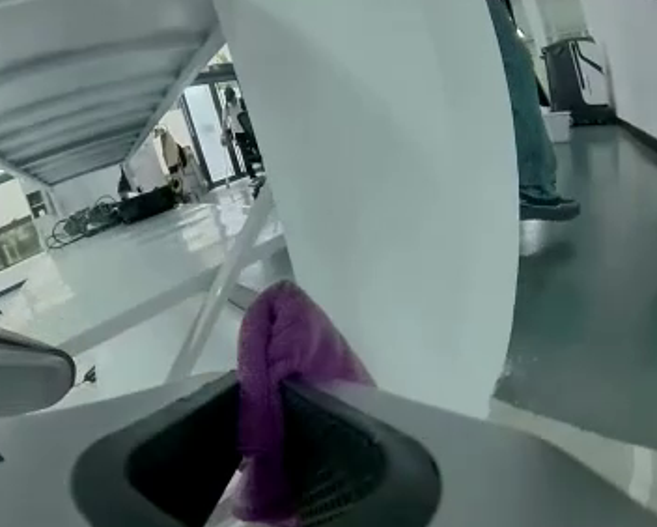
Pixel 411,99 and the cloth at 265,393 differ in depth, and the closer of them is the cloth at 265,393.
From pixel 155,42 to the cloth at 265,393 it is 62 cm.
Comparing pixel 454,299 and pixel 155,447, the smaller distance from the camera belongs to pixel 155,447.
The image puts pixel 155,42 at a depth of 37 cm.
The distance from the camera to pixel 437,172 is 18 cm.
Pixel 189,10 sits 32 cm from the camera.
